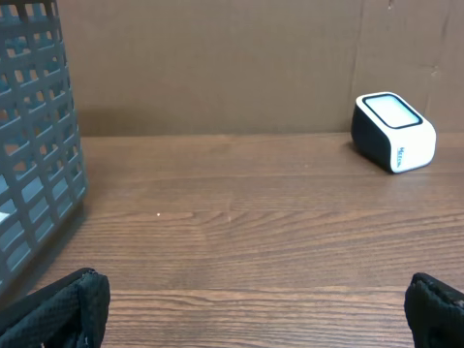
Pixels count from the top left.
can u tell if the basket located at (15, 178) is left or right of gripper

Left.

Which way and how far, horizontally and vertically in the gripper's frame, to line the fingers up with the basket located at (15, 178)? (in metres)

0.194 m left, 0.042 m down.

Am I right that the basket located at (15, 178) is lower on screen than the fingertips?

No.

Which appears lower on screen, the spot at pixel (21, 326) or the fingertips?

The spot at pixel (21, 326).

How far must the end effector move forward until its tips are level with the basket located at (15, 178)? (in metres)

Approximately 0.155 m.

